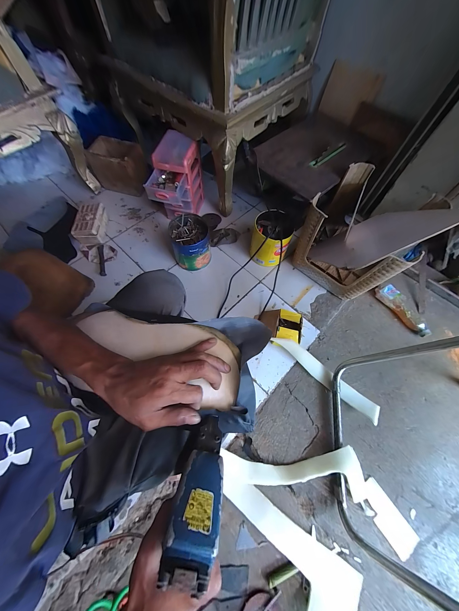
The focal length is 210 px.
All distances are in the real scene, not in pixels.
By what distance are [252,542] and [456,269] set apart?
113.2 centimetres

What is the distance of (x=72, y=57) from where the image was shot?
2.758 ft

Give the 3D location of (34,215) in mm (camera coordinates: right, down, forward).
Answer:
(-825, -381, 885)

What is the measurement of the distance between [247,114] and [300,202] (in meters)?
0.37

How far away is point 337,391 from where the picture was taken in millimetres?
650

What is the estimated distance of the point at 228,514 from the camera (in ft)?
1.77

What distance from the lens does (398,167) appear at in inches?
31.65

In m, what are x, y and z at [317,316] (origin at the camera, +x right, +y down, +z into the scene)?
(0.327, 0.042, 0.773)

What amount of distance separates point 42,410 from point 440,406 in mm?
992

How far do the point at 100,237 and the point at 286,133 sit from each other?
85.9cm

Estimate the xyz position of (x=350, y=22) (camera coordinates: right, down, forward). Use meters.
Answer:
(0.433, -1.011, 0.745)

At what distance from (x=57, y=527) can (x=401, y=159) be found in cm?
127.8

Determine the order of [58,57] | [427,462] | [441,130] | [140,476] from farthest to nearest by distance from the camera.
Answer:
[58,57] → [441,130] → [427,462] → [140,476]

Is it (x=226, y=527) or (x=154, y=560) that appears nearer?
(x=154, y=560)

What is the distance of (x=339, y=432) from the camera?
596 mm

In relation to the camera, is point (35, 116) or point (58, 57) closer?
point (35, 116)

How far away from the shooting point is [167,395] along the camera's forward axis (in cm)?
25.0

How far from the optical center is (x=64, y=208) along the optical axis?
897 millimetres

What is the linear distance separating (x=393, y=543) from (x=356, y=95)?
1493 millimetres

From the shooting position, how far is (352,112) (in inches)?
35.70

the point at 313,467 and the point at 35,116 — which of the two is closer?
the point at 313,467

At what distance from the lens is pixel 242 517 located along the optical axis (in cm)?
53.3

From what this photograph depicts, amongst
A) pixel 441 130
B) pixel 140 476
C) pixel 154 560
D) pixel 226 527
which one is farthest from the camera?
pixel 441 130
